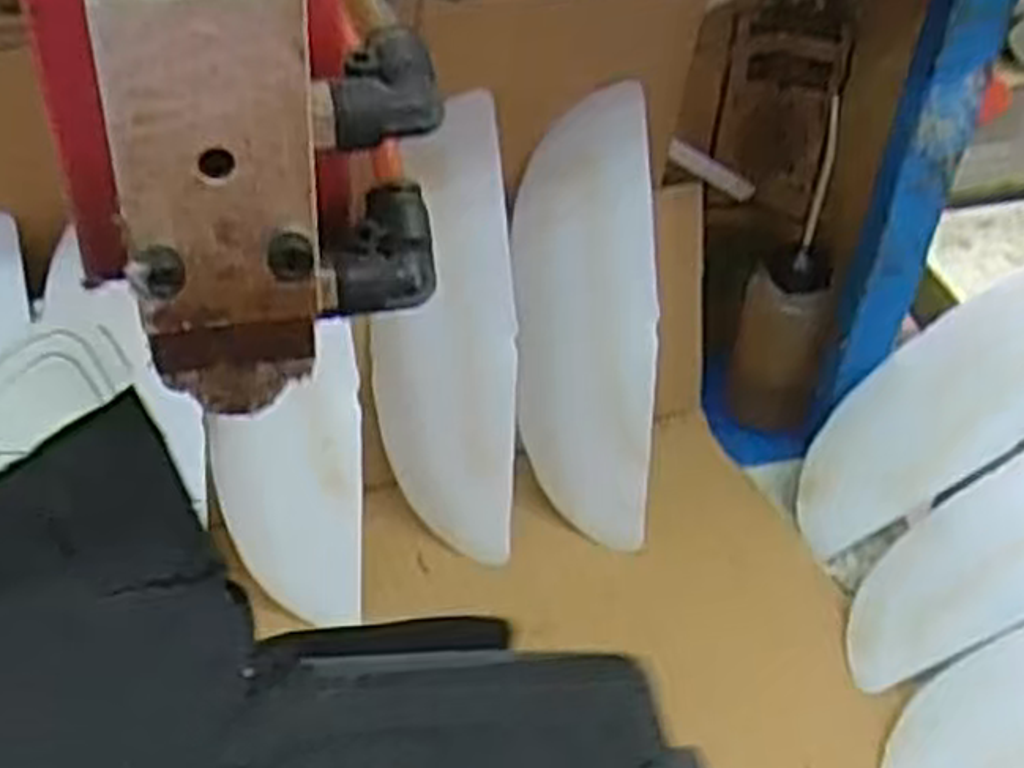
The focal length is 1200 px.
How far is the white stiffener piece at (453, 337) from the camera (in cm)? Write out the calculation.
Endpoints: (459, 93), (459, 554)
Real size ~ 21.9 cm
Size in the image = 554 - 93 = 461 px
Distance from the camera = focal length * real size / size in the image = 1200 * 21.9 / 461 = 57.0 cm
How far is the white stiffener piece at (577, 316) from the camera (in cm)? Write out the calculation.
Endpoints: (594, 90), (609, 548)
Real size ~ 22.3 cm
Size in the image = sqrt((609 - 594)**2 + (548 - 90)**2) = 458 px
Distance from the camera = focal length * real size / size in the image = 1200 * 22.3 / 458 = 58.4 cm
